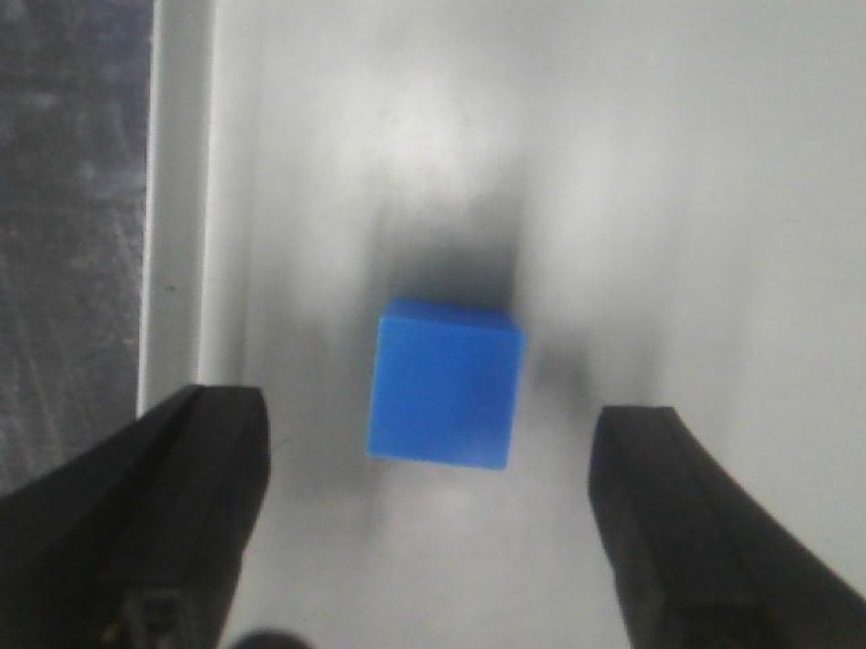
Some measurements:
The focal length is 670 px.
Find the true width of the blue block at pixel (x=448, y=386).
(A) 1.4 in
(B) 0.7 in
A
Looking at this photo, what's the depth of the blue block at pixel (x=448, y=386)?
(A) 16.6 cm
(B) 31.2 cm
A
